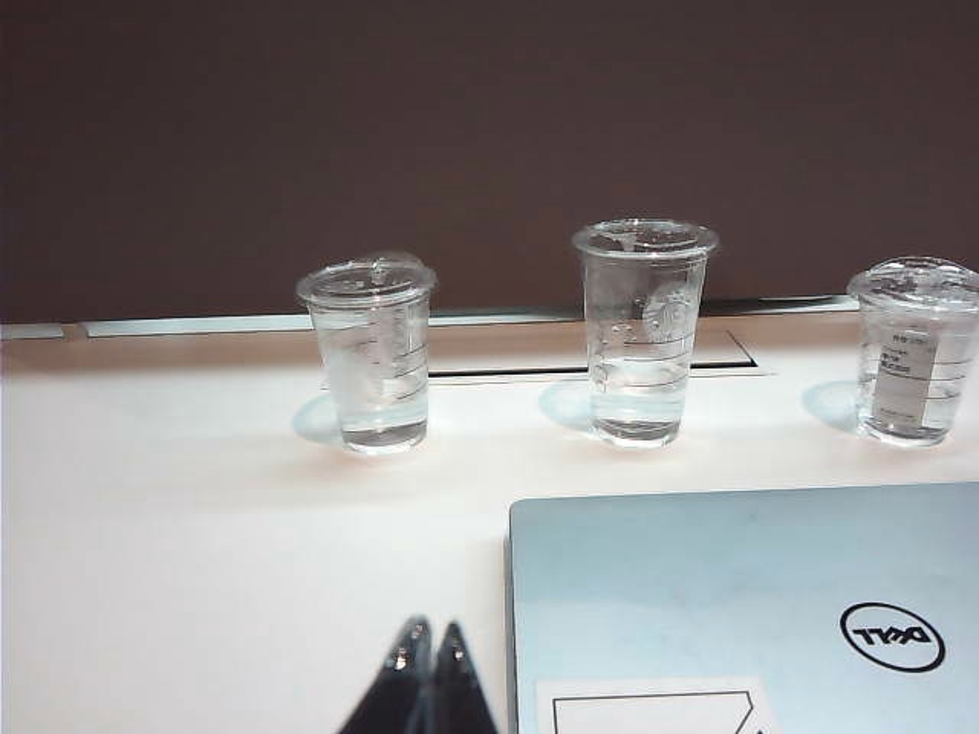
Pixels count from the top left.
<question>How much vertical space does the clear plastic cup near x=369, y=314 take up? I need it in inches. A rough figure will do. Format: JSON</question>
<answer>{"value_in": 5}</answer>
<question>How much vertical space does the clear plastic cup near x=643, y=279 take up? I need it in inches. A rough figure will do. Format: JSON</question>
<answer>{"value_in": 6}</answer>
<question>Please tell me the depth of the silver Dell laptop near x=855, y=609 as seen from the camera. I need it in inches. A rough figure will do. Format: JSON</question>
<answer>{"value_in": 13}</answer>
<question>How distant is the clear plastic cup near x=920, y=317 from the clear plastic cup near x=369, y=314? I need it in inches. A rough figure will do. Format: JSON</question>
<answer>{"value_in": 14}</answer>
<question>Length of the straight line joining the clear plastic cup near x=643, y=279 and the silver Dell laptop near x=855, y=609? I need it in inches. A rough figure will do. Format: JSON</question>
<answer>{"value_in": 9}</answer>
